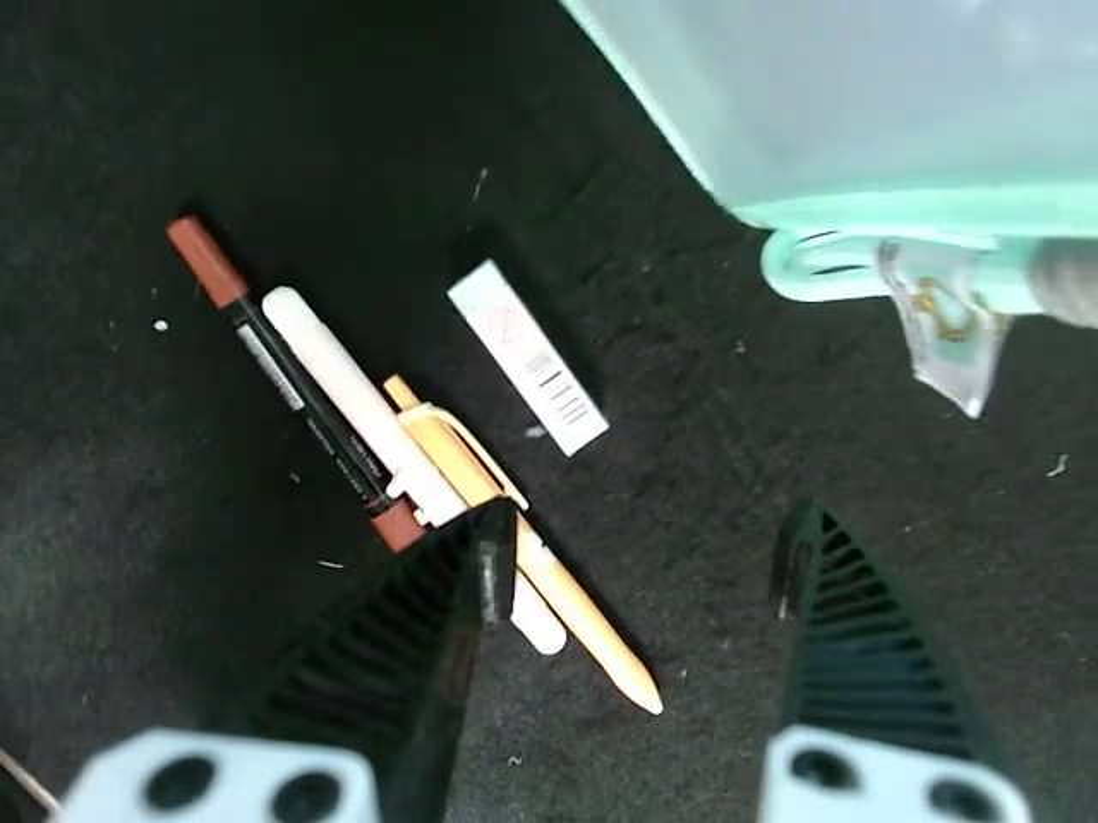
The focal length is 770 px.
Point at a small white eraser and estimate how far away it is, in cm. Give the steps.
Pixel: (529, 359)
Edges: (468, 275), (589, 443)
Size in the image = √((589 − 468)² + (443 − 275)²) = 207 px
Physical size ≈ 6.5 cm
Depth = focal length × physical size ÷ size in the image = 770 × 6.5 ÷ 207 = 24.2 cm
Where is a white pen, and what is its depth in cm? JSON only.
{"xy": [369, 431], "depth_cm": 23.7}
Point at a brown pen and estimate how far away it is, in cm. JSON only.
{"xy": [277, 367], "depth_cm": 23.4}
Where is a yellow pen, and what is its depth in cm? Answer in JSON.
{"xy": [534, 568], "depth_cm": 25.2}
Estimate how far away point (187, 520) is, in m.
0.24
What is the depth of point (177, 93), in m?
0.22
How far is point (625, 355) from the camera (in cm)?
24.7
